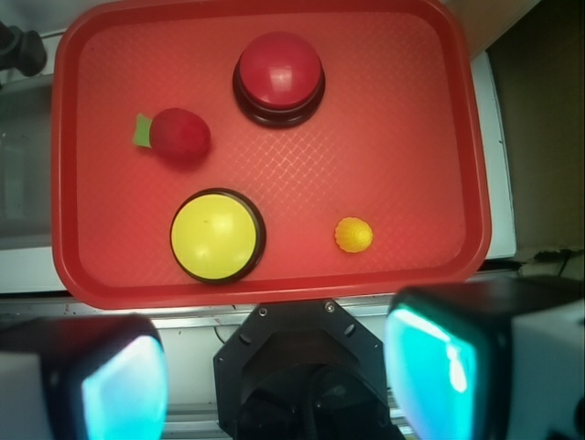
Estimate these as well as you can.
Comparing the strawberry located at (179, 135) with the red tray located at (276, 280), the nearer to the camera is the strawberry.
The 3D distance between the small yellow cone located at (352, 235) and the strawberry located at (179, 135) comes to 16 centimetres.
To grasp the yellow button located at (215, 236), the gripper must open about 7 centimetres.
